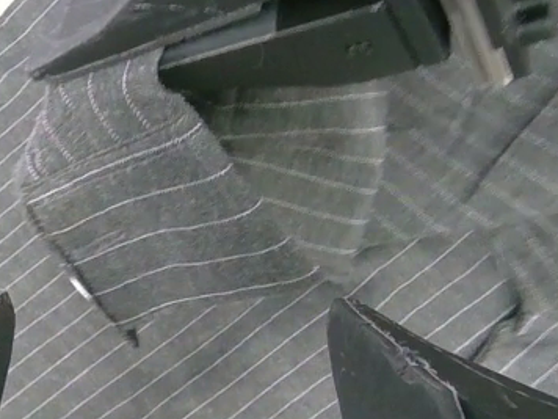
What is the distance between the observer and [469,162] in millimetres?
268

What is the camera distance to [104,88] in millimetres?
135

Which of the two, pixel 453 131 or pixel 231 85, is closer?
pixel 231 85

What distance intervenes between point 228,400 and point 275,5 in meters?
0.199

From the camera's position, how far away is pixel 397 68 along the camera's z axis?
0.124m

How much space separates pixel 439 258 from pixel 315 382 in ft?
0.243

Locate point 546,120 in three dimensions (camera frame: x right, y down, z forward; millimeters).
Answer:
(106, -35, 264)

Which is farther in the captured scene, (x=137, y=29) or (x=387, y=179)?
(x=387, y=179)

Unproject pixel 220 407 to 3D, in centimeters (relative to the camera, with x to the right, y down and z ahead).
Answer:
(-2.6, 8.8, 27.1)

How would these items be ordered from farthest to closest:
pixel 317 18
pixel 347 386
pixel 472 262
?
pixel 472 262 > pixel 347 386 > pixel 317 18

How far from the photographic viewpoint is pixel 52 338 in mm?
289

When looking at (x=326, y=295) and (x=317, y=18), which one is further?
(x=326, y=295)

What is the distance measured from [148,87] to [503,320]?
0.622ft

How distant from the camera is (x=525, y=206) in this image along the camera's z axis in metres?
0.261

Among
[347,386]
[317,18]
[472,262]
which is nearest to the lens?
[317,18]

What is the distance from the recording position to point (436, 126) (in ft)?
0.895

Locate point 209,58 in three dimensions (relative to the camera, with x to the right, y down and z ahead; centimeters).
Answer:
(-1.4, -3.0, 12.5)

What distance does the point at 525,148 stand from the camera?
0.264 metres

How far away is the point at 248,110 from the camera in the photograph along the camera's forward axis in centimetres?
18.4

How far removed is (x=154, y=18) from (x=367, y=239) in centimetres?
17.1

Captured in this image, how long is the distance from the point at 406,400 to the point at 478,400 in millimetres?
16

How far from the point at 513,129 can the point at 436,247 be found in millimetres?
56

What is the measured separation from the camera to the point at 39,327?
0.290 meters
